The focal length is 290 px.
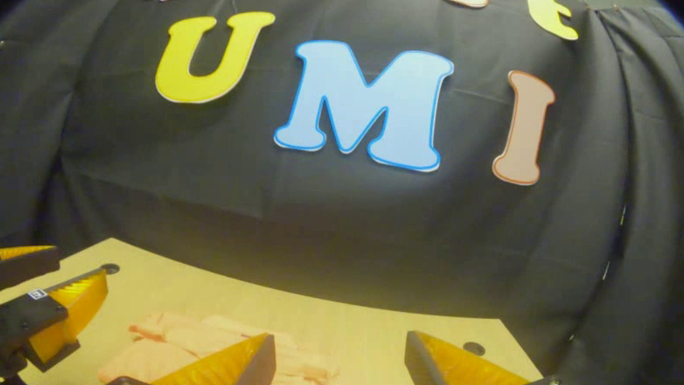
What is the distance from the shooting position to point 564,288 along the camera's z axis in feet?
1.727

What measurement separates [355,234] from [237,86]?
0.469 m

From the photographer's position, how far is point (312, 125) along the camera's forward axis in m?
0.576

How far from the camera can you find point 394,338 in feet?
1.509

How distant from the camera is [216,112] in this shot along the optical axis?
574 mm

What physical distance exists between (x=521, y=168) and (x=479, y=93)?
0.221 metres

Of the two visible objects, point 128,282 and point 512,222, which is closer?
point 128,282

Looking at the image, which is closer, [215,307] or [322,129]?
[215,307]

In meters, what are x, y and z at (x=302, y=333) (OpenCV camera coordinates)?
(-0.072, 0.285, 0.435)

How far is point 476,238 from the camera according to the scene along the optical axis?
58.5 centimetres

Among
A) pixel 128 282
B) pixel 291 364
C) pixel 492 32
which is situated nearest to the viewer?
pixel 291 364

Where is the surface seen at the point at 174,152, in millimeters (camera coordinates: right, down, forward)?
(-404, -119, 580)

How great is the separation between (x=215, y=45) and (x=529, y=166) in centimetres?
84.5

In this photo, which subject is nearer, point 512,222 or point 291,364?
point 291,364

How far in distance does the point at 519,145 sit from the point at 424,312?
515 mm

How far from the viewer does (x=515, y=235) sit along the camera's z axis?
57.6 cm

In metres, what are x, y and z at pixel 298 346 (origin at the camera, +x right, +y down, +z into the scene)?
(-0.073, 0.290, 0.394)

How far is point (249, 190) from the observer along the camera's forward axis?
0.579 m

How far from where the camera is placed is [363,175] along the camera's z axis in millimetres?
581

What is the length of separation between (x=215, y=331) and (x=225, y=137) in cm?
45.3

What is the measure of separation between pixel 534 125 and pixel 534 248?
0.347 metres

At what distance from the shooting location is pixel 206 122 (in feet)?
1.887

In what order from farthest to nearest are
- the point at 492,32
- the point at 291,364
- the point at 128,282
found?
the point at 492,32, the point at 128,282, the point at 291,364
